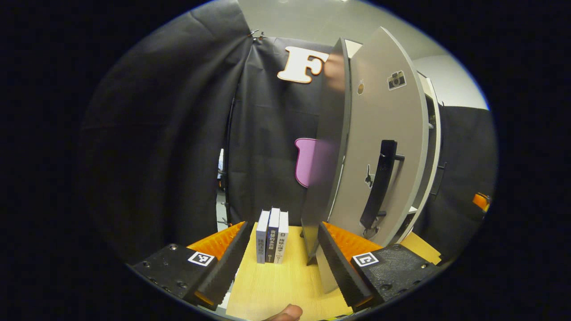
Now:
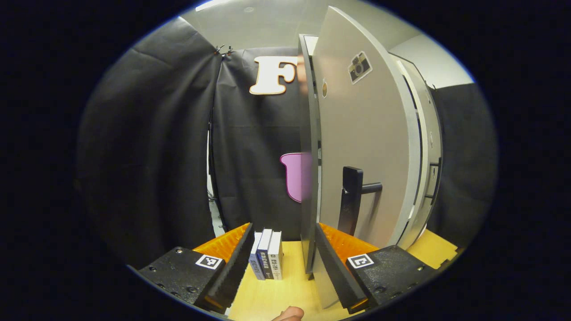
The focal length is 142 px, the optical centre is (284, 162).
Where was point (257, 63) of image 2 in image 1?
[287, 52]
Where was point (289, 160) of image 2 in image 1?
[303, 145]
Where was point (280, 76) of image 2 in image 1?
[307, 68]
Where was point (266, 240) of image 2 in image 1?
[275, 218]
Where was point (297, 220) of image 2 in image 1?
[300, 205]
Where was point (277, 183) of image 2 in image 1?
[287, 164]
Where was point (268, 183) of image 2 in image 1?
[279, 163]
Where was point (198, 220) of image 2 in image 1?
[203, 194]
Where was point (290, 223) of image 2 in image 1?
[294, 207]
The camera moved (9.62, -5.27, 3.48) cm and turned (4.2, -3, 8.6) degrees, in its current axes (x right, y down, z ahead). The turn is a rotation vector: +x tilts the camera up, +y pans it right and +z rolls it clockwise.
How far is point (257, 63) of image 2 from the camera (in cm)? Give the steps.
In image 1: (287, 52)
Lens distortion: too large to triangulate
Depth ≈ 59.7 cm
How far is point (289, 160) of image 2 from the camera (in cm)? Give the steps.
In image 1: (303, 145)
Lens distortion: small
With the camera's turn undone = (303, 145) rotated by (-4.2, 3, -8.6) degrees = (308, 152)
Shift in x = 308 − 289 = 19 px
Pixels from centre = 308 − 284 = 24 px
Depth = (focal length × move right − pixels from centre × move ahead) ÷ shift = (142 × 9.62 − 24 × 3.48) ÷ 19 = (1366.04 − 83.52) ÷ 19 = 1282.52 ÷ 19 = 67.5 cm
